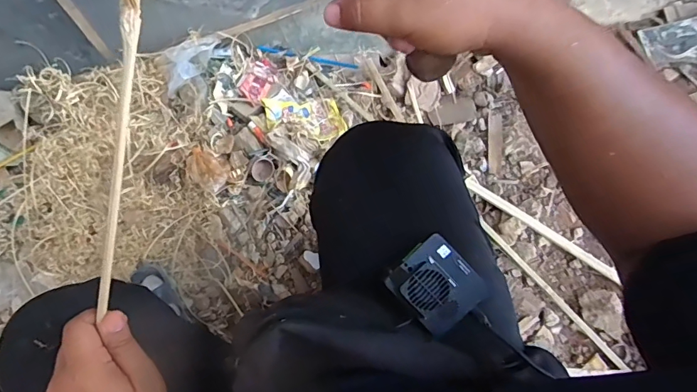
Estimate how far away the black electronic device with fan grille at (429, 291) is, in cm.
43.1
